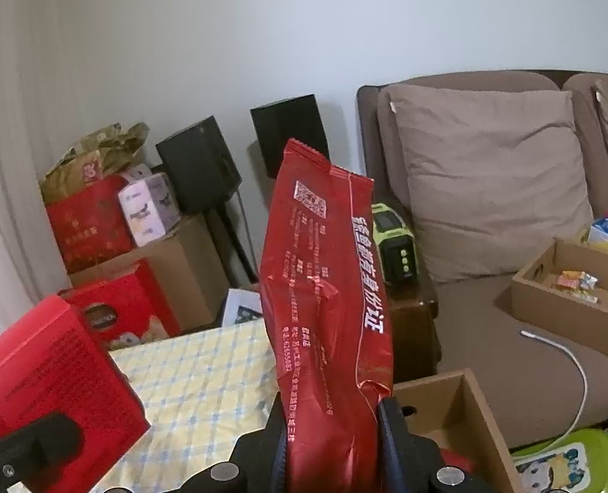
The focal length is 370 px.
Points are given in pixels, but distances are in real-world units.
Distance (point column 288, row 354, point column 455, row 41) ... 125 cm
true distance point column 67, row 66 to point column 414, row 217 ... 131 cm
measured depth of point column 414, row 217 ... 89 cm
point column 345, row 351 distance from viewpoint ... 12 cm
